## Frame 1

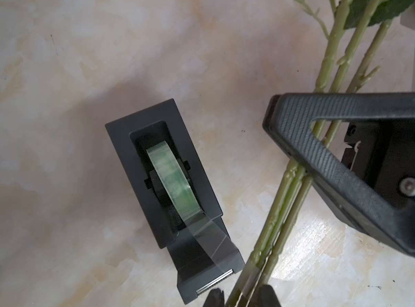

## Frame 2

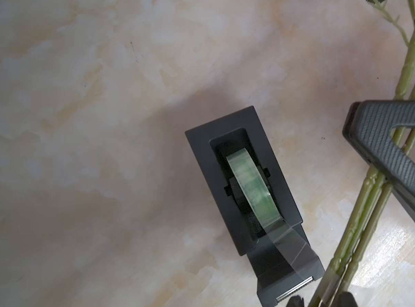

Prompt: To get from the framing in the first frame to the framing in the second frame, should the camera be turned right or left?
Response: left

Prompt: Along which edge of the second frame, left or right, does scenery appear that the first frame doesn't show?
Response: left

